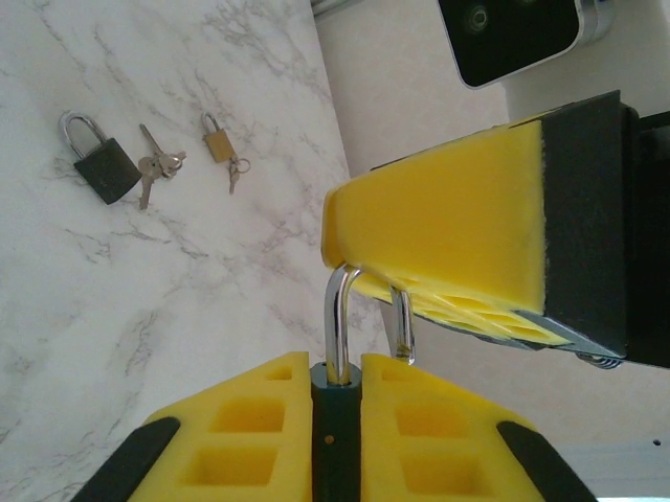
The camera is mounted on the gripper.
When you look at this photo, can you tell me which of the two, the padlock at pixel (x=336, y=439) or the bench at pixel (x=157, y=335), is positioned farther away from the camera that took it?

bench

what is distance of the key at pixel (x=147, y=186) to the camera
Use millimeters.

272

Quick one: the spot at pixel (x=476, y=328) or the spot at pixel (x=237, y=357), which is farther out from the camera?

spot at pixel (x=237, y=357)

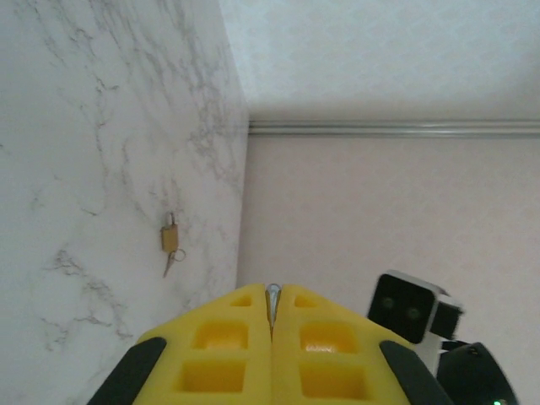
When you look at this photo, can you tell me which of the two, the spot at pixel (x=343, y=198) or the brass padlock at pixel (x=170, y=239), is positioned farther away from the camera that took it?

spot at pixel (x=343, y=198)

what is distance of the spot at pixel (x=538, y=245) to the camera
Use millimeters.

751

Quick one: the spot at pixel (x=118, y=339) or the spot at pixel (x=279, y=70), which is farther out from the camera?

spot at pixel (x=279, y=70)

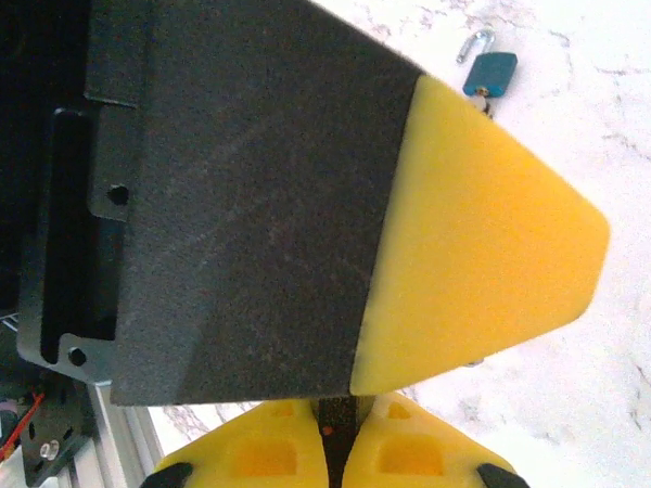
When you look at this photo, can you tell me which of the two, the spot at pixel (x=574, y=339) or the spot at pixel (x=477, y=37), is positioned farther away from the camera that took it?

spot at pixel (x=477, y=37)

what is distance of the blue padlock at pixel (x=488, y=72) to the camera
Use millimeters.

250

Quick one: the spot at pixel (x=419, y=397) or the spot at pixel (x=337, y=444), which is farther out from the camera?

spot at pixel (x=419, y=397)

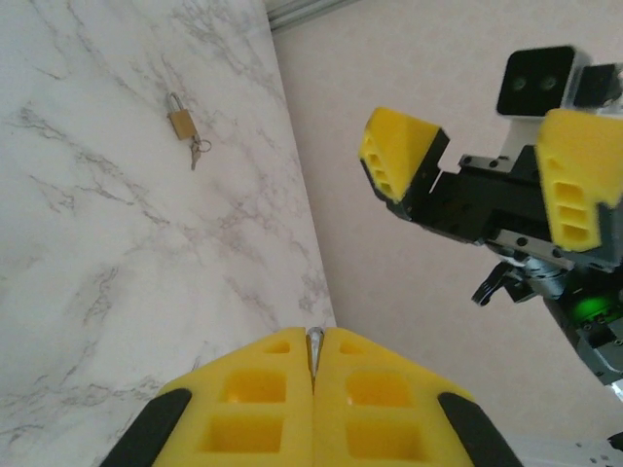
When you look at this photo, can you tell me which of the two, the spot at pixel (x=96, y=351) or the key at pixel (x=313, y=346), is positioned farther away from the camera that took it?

spot at pixel (x=96, y=351)

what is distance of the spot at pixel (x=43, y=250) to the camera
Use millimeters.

198

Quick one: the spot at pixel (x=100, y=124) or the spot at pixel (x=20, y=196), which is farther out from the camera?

spot at pixel (x=100, y=124)

